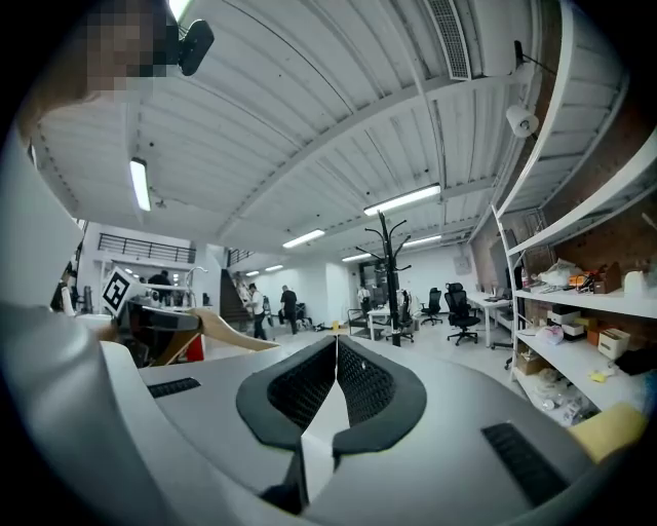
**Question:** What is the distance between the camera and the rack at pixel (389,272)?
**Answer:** about 91.2 centimetres

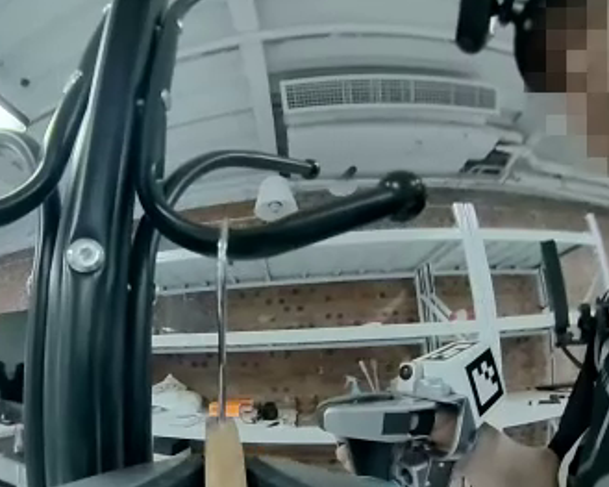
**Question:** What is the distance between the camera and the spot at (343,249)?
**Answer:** about 145.3 centimetres

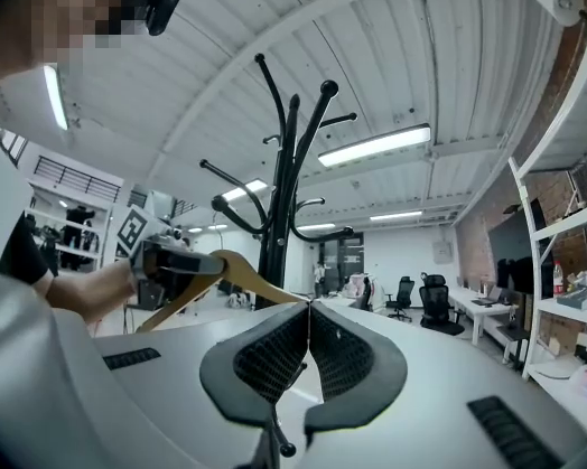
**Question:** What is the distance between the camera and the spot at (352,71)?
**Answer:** about 102.7 centimetres

